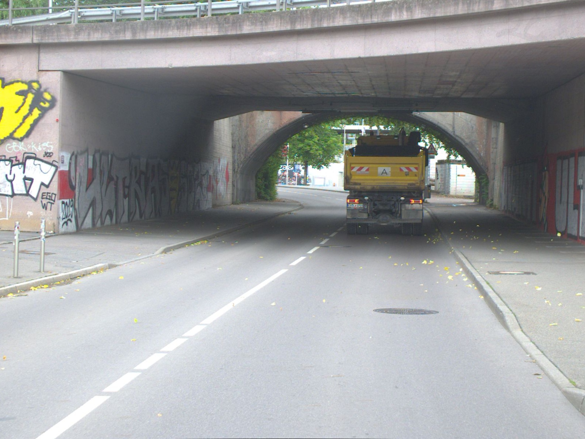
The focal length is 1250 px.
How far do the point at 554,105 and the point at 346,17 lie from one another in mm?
16079

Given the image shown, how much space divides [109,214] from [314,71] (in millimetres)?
8689

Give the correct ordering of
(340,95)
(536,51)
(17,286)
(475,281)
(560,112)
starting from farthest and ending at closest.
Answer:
1. (340,95)
2. (560,112)
3. (536,51)
4. (475,281)
5. (17,286)

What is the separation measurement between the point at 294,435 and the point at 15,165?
2762 cm

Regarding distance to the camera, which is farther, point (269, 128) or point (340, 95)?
point (269, 128)

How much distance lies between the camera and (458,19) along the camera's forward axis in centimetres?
2752

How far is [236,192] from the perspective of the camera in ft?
219

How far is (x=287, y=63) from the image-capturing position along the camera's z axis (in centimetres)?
3100

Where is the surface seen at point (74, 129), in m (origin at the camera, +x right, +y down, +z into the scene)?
(-5.95, -2.44, 34.09)

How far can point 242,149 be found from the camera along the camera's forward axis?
69.5 metres

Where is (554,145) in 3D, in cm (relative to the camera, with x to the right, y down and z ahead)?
(886, -247, 4240)

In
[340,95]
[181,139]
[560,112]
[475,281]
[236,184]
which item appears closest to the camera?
[475,281]

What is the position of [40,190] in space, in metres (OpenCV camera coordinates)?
(-6.91, -0.81, 34.29)

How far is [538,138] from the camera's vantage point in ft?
159

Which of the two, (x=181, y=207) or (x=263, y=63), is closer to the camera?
(x=263, y=63)

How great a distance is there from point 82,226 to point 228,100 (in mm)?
15766

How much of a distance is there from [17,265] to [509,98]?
2738 centimetres

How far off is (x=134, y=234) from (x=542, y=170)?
18.2m

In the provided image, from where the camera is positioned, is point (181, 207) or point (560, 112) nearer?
point (560, 112)

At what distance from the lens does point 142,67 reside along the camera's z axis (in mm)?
33020

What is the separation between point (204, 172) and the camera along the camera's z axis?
55578 millimetres

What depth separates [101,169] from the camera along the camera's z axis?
37265mm

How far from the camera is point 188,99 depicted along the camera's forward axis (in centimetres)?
4690
